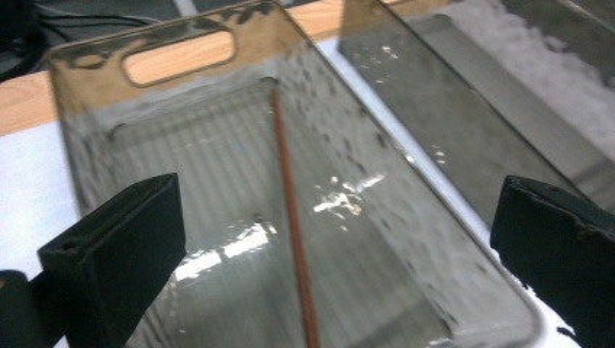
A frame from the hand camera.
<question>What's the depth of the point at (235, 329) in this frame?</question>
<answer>7.4 in.</answer>
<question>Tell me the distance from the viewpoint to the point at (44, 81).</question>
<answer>The camera is 12.0 in from the point at (44, 81).</answer>
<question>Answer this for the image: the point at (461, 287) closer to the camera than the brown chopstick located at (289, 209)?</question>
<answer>Yes</answer>
